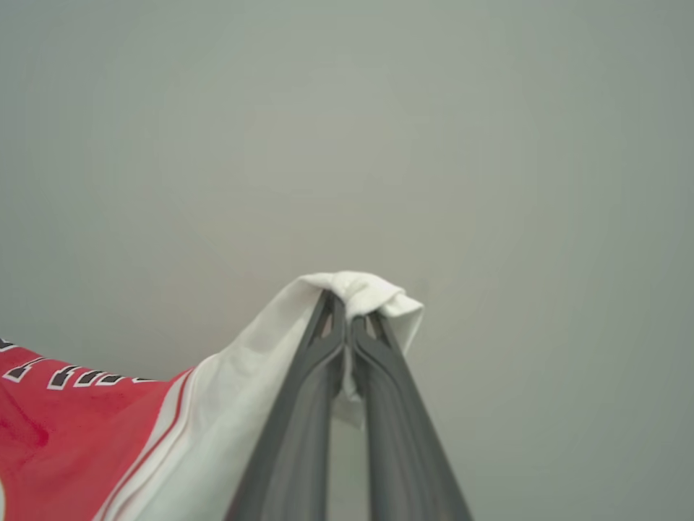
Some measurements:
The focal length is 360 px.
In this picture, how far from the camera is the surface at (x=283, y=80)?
0.356 m

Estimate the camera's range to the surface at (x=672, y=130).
0.312 m

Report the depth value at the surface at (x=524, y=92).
0.324 m

